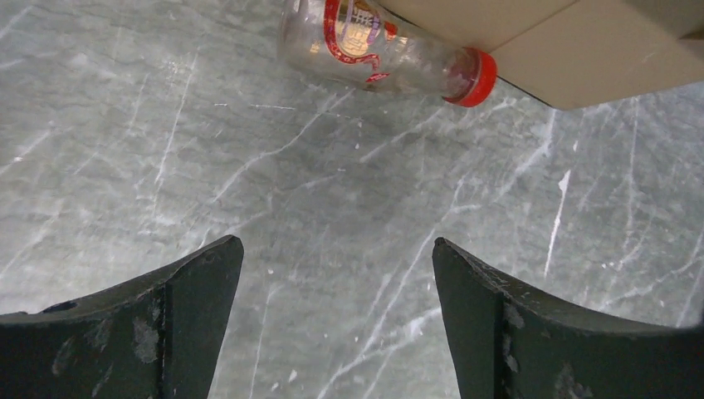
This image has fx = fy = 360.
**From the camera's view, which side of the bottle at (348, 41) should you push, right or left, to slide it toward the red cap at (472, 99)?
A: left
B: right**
A

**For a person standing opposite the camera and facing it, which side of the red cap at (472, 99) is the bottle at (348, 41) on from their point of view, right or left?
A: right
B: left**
A

